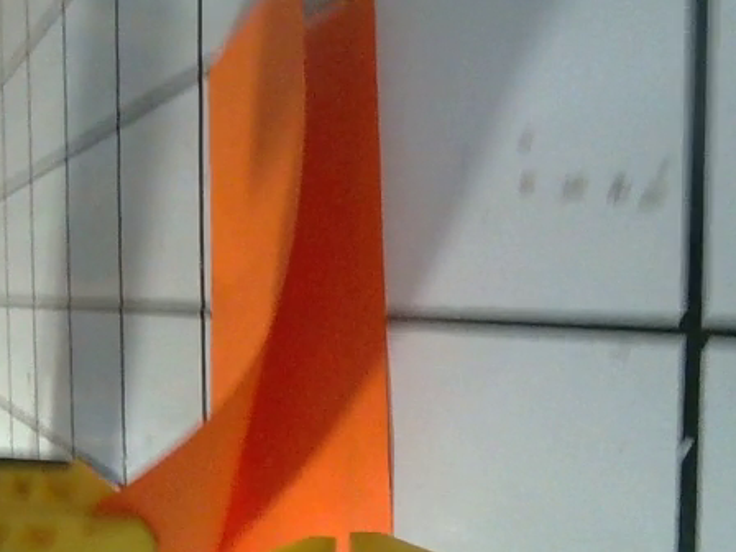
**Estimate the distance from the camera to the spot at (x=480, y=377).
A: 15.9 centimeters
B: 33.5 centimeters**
A

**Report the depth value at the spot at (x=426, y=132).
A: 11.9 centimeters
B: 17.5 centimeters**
B

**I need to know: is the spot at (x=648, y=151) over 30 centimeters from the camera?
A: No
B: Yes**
A

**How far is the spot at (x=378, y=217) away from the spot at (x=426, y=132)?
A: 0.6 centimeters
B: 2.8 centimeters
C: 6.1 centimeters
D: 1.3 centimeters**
B

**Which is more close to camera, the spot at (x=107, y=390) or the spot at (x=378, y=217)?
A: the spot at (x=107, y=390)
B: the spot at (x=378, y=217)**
B

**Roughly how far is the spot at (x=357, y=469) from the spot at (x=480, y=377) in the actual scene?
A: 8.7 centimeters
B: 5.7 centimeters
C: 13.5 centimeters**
B

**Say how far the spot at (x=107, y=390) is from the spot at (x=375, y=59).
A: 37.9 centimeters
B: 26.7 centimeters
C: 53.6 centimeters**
B

